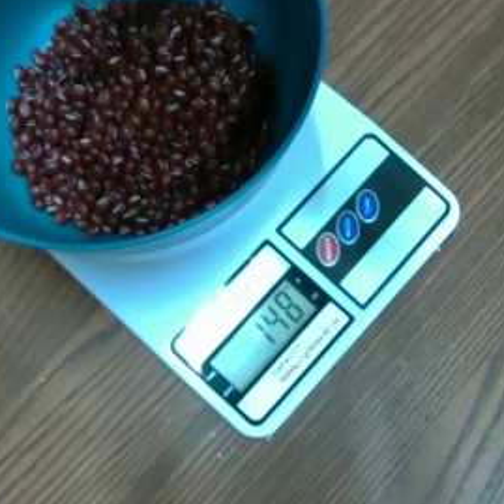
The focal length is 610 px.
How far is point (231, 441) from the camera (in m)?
0.288
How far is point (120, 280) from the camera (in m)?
0.284
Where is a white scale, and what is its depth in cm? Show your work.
Pixel: (248, 302)
Edges: (153, 353), (368, 120)
Size in the image = sqrt((368 - 153)**2 + (353 - 120)**2) = 317 px
Physical size ~ 15.1 cm
Depth = focal length * physical size / size in the image = 610 * 15.1 / 317 = 29.1 cm
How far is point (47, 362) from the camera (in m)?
0.297
